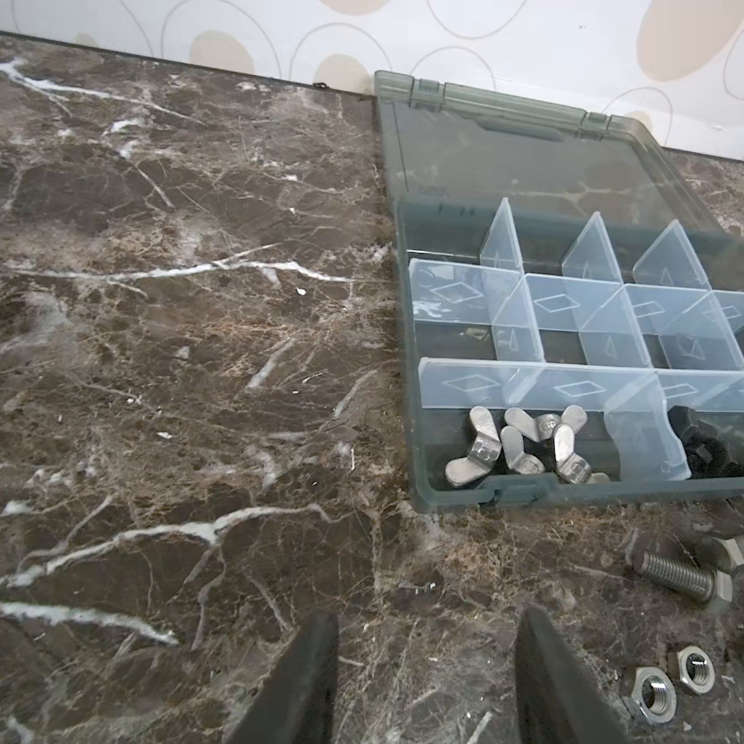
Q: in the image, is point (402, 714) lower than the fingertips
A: yes
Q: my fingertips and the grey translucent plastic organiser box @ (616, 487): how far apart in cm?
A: 17.3
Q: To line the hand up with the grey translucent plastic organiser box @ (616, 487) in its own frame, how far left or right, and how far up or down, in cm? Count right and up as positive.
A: [10.2, -6.3]
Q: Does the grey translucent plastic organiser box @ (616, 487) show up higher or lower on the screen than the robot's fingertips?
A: higher
